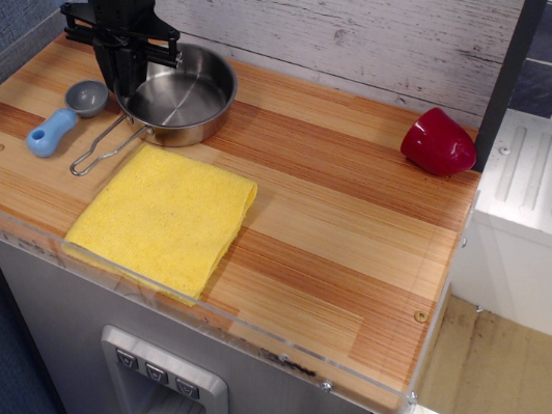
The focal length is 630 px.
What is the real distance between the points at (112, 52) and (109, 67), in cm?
1.3
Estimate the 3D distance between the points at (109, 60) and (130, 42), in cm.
2.9
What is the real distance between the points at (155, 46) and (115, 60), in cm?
4.2
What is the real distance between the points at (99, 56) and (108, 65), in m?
0.011
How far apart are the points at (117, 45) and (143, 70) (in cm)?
3.6
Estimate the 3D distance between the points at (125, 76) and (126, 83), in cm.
0.8
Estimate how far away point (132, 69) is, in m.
0.498
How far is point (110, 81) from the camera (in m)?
0.521
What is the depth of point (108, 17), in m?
0.474
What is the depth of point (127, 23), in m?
0.475
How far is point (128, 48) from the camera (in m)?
0.488
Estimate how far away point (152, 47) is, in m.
0.495
